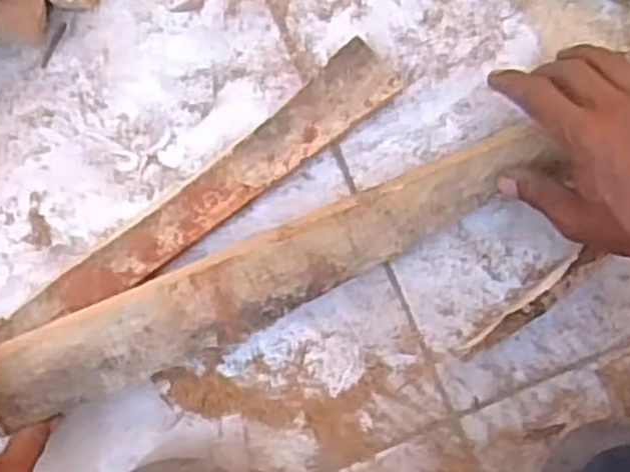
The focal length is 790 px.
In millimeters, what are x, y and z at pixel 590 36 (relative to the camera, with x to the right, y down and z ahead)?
(182, -132, 520)

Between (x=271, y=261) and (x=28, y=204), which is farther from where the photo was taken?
(x=28, y=204)

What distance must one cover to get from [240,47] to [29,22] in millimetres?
136

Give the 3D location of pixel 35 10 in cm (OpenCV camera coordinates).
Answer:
(-17.9, -14.5, 51.6)

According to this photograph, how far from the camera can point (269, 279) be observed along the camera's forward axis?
1.622 ft

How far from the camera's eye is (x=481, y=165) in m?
0.49

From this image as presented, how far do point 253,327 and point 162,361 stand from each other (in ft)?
0.20

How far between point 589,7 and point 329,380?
0.30 meters

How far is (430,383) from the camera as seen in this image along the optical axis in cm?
52.2

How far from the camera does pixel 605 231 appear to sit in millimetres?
425

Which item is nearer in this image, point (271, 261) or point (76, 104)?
point (271, 261)

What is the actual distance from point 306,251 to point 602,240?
17.3 centimetres

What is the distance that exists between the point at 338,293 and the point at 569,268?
0.15 meters

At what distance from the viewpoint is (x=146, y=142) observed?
541mm

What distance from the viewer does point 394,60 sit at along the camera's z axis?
1.740 ft

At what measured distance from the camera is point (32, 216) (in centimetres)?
54.6

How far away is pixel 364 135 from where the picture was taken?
529 mm

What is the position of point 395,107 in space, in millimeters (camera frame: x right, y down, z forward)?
(53, -86, 528)

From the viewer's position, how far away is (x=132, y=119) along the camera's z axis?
54.2cm

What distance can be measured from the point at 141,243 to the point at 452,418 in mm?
233
